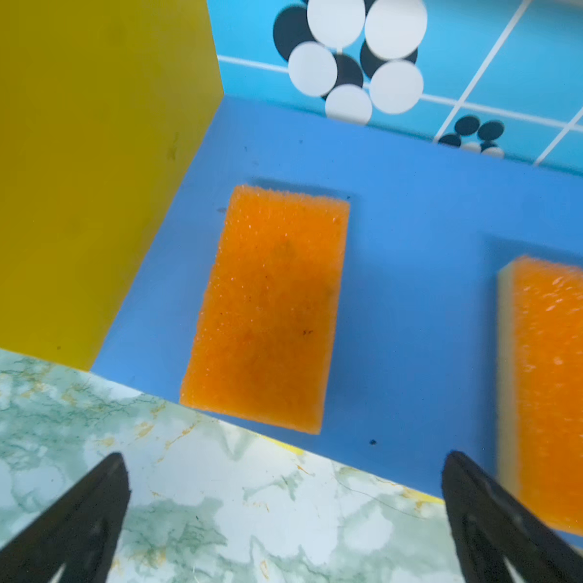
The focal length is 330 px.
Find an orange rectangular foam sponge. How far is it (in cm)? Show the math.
Pixel: (266, 322)
Opposite edges: (248, 418), (298, 194)
Size in pixels = √((298 - 248)² + (418 - 194)²) = 230 px
Real size ≈ 11.5 cm
Distance = focal length · real size / size in pixels = 330 · 11.5 / 230 = 16.5 cm
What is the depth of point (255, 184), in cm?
21.4
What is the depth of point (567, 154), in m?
0.36
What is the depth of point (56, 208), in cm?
12.7
